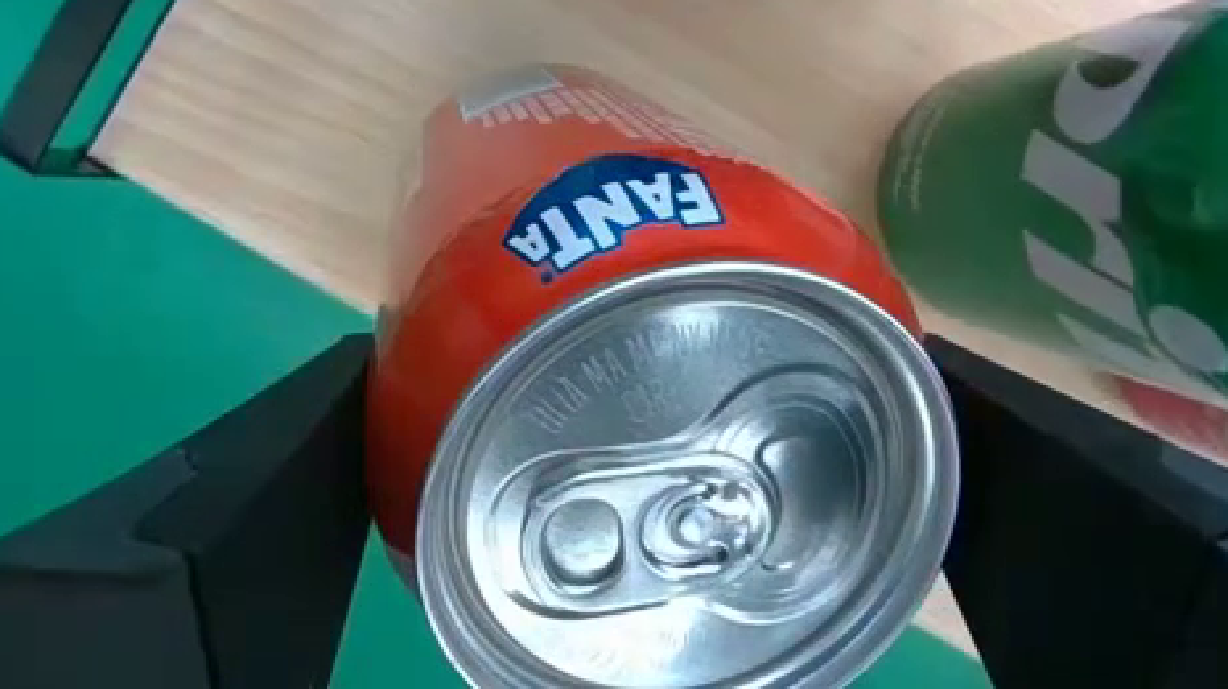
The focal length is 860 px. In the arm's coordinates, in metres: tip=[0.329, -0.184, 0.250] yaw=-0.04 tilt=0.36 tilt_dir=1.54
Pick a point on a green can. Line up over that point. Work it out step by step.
Green can: pixel (1155, 178)
Where the gripper would land: (662, 379)
Gap right in the image ≈ 0.065 m
Gap up in the image ≈ 0.027 m
Image right, in the arm's axes = (cos(yaw), sin(yaw)) = (cos(-0.04), sin(-0.04)) = (0.999, -0.040)
Image up, in the arm's axes = (-sin(yaw), cos(yaw)) = (0.040, 0.999)
Move = gap right * image right + gap up * image up = 0.065 * (0.999, -0.040) + 0.027 * (0.040, 0.999) = (0.066, 0.024) m
Target = tip + move = (0.329, -0.184) + (0.066, 0.024) = (0.395, -0.160) m
Length of the move = sqrt(0.066^2 + 0.024^2) = 0.070 m
Lined up to begin with (within 0.02 m)? 0.070 >= 0.02, so no
